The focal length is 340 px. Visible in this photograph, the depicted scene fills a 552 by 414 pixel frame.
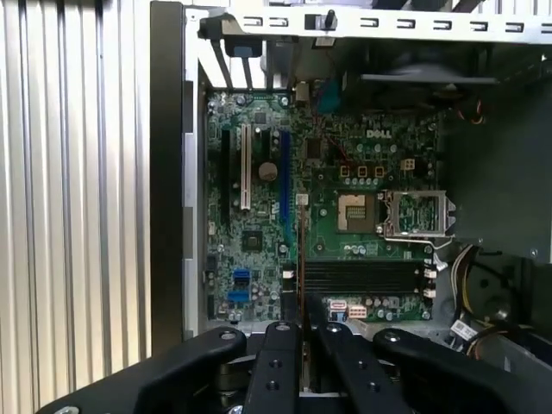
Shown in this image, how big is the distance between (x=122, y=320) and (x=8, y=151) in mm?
223

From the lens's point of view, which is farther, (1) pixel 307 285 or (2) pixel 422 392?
(1) pixel 307 285

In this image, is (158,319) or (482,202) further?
(482,202)

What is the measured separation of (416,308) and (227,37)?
325mm

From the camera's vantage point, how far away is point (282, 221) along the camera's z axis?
1.190 feet

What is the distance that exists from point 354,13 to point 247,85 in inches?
6.46

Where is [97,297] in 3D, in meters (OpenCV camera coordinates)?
(-0.198, 0.095, 0.375)

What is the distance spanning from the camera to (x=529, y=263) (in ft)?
1.229

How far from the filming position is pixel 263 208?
0.363 m

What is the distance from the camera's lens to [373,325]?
38.0cm

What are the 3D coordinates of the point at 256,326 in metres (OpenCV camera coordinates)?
(-0.022, 0.125, 0.369)

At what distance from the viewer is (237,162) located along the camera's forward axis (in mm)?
355

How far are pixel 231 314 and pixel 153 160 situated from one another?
215 millimetres

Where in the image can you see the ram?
[298,251]

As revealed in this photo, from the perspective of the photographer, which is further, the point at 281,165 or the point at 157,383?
the point at 281,165

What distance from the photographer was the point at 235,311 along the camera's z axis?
0.366 metres

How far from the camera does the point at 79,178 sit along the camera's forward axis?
36.9cm

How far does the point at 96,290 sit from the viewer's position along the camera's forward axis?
0.375m
